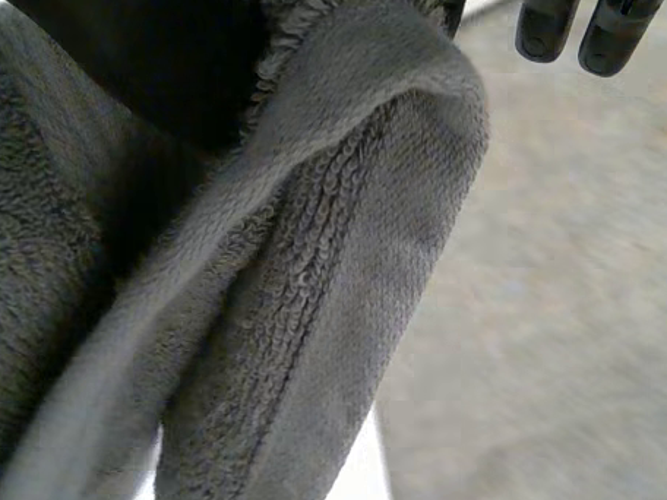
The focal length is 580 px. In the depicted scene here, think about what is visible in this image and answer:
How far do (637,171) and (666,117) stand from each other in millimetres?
75

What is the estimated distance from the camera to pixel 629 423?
0.508 m

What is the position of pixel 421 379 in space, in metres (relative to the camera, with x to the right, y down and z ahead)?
(0.096, 0.139, 0.621)

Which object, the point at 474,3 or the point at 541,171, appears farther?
the point at 474,3

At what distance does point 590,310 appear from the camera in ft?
1.862

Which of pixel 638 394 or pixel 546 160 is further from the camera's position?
pixel 546 160

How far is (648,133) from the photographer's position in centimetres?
61.8

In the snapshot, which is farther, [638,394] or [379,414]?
[379,414]

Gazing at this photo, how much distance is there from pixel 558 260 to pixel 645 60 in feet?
0.916

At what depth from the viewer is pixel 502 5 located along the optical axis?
810 mm

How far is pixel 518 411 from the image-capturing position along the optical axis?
0.560 m

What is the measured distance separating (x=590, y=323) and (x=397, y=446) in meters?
0.233

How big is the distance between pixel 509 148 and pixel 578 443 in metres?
0.351

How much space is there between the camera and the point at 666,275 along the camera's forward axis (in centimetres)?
54.7

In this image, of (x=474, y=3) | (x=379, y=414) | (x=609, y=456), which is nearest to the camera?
(x=609, y=456)

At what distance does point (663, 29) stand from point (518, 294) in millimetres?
379

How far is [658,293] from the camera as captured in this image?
543 mm

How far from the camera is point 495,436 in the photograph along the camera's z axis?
1.836ft

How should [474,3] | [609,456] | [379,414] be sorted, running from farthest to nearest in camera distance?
[474,3], [379,414], [609,456]

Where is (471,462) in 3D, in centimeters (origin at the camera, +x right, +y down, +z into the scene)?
(13.5, 20.7, 56.0)

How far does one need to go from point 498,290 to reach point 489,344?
0.061m

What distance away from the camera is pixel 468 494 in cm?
54.8

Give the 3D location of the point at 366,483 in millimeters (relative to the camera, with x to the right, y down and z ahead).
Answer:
(31, 217, 540)
